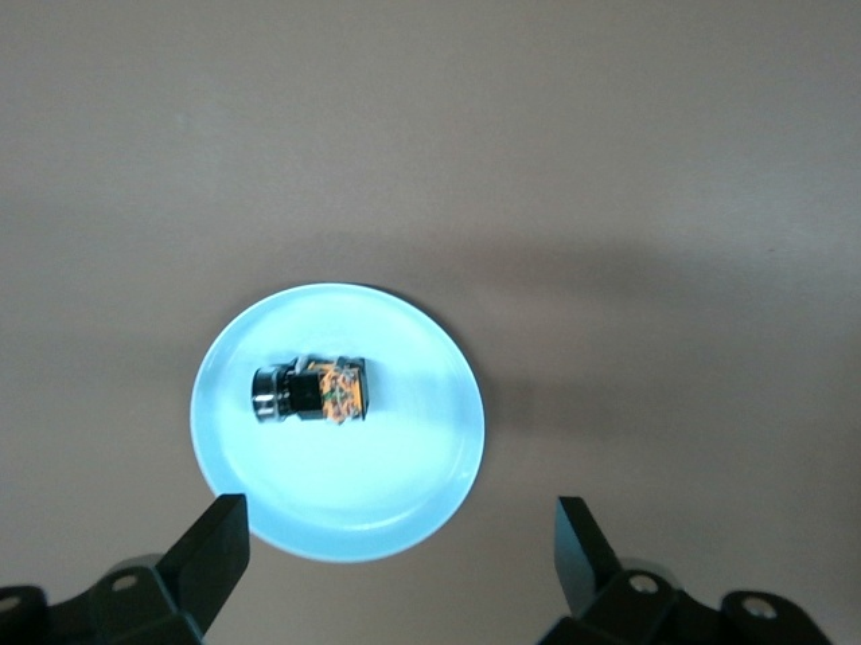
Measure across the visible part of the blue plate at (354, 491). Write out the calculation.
Physical span: about 18.6 cm
Edge pixels: (236, 319), (441, 524)
Apparent span = sqrt((441 - 236)^2 + (524 - 319)^2) = 290 px
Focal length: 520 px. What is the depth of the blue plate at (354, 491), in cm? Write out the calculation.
Distance = focal length * physical span / apparent span = 520 * 18.6 / 290 = 33.4 cm
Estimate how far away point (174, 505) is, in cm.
36.4
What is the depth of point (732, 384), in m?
0.338
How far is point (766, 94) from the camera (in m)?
0.303
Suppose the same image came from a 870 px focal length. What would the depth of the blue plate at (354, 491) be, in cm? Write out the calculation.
Distance = focal length * physical span / apparent span = 870 * 18.6 / 290 = 55.8 cm
